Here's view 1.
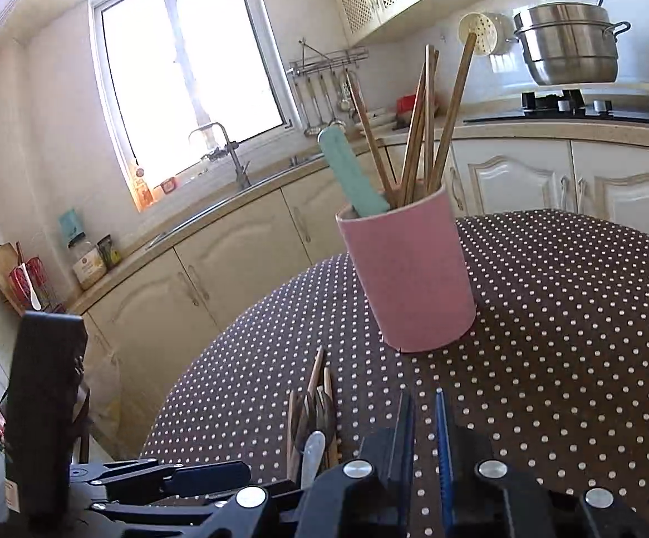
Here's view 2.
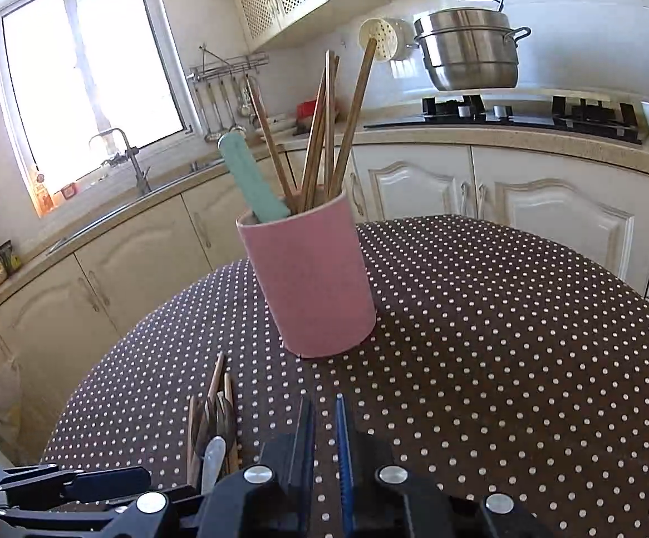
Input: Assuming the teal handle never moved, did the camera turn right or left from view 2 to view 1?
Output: Left
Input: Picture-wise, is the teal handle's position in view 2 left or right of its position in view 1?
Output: Left
